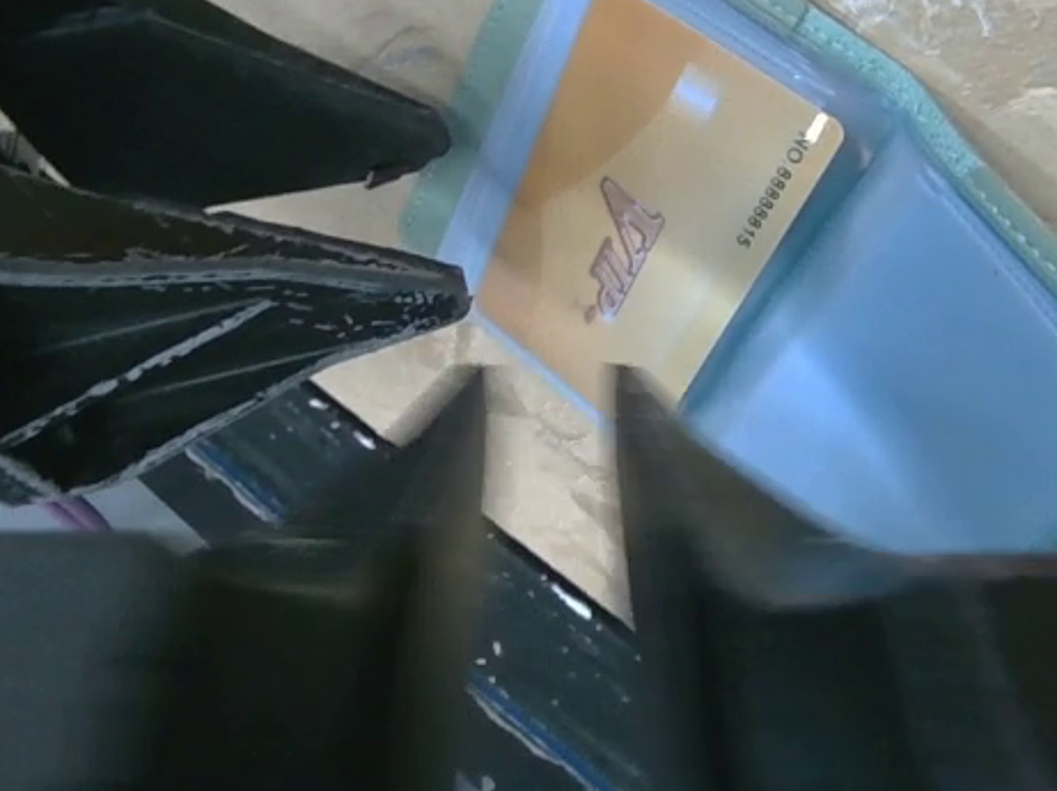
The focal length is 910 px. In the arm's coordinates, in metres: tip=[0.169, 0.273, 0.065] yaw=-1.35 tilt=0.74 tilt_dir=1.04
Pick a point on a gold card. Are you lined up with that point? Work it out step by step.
Gold card: at (675, 166)
Where the gripper would land if lowered vertically: (673, 297)
Error right in the picture ≈ -0.001 m
Error up in the picture ≈ 0.027 m
Picture right, in the arm's axes = (cos(yaw), sin(yaw)) = (cos(-1.35), sin(-1.35)) = (0.219, -0.976)
Picture up, in the arm's axes = (-sin(yaw), cos(yaw)) = (0.976, 0.219)
Move = error right * picture right + error up * picture up = -0.001 * (0.219, -0.976) + 0.027 * (0.976, 0.219) = (0.026, 0.007) m
Target = tip + move = (0.169, 0.273) + (0.026, 0.007) = (0.195, 0.280) m
Distance to move = sqrt(0.026^2 + 0.007^2) = 0.027 m
Lined up (within 0.02 m)? 0.027 >= 0.02, so no
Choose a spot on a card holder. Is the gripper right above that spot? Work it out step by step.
Card holder: at (925, 372)
Where the gripper would land if lowered vertically: (673, 297)
Error right in the picture ≈ 0.050 m
Error up in the picture ≈ 0.001 m
Picture right, in the arm's axes = (cos(yaw), sin(yaw)) = (cos(-1.35), sin(-1.35)) = (0.219, -0.976)
Picture up, in the arm's axes = (-sin(yaw), cos(yaw)) = (0.976, 0.219)
Move = error right * picture right + error up * picture up = 0.050 * (0.219, -0.976) + 0.001 * (0.976, 0.219) = (0.012, -0.049) m
Target = tip + move = (0.169, 0.273) + (0.012, -0.049) = (0.181, 0.224) m
Distance to move = sqrt(0.012^2 + (-0.049)^2) = 0.050 m
Lined up (within 0.02 m)? 0.050 >= 0.02, so no
